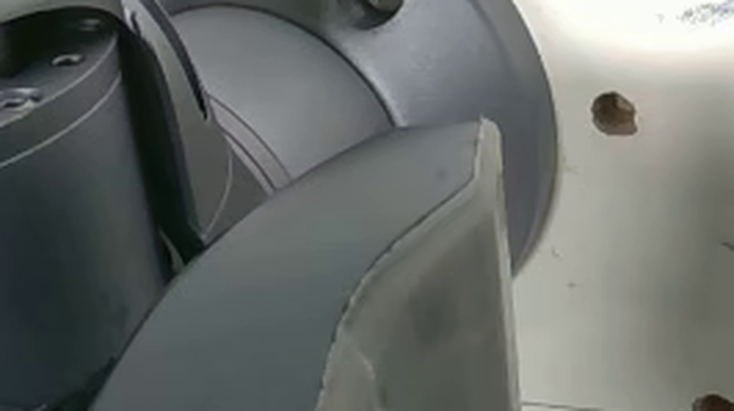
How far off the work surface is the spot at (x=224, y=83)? It's 1.9 inches up.
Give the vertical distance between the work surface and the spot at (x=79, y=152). Its height is 4.0 inches.
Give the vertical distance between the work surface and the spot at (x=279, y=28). Its height is 1.1 inches.
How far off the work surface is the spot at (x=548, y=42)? It's 0.0 inches up.
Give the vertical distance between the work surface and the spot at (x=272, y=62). Its height is 1.4 inches.
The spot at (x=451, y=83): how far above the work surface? It's 0.6 inches up.
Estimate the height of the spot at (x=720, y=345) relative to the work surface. Its height is 0.0 inches.
